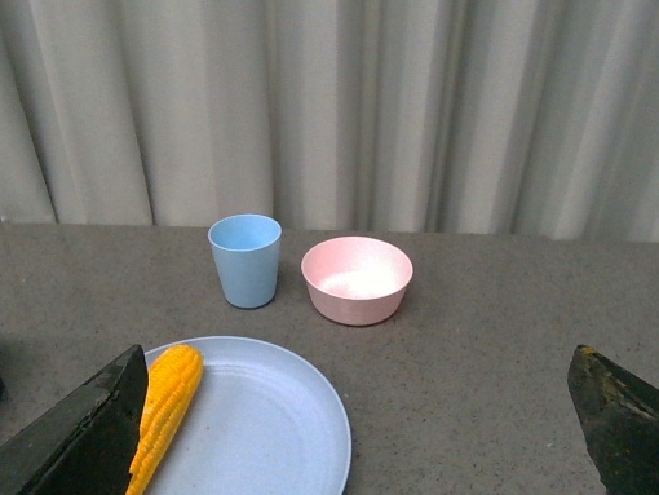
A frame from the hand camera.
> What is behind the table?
A light grey curtain
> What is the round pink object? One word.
Bowl
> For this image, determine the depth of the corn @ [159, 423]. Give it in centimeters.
Around 38.0 cm
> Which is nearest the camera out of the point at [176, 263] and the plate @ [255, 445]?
The plate @ [255, 445]
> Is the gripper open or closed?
Wide open
